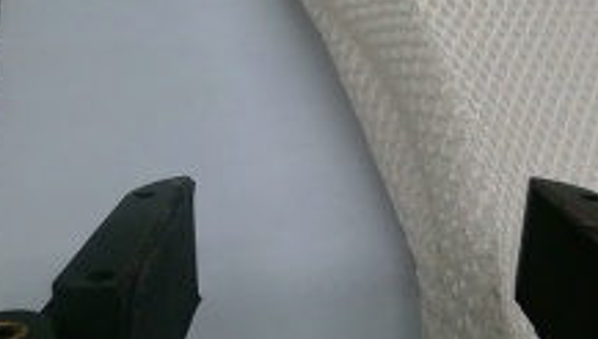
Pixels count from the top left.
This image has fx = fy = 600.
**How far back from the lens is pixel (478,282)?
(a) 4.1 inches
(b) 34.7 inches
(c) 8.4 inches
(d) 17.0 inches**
(a)

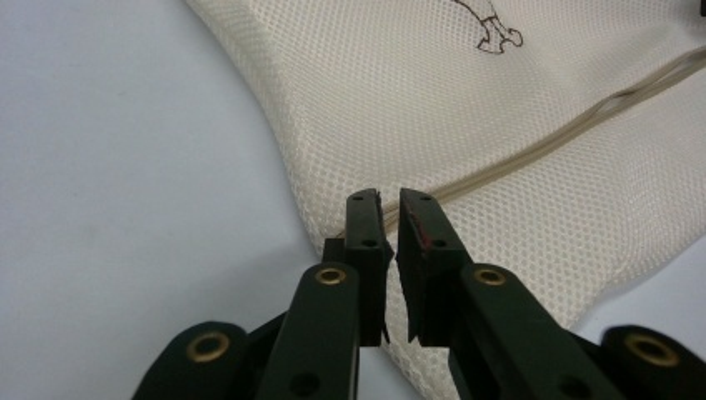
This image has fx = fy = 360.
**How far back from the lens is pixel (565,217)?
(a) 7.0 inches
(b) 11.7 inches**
(a)

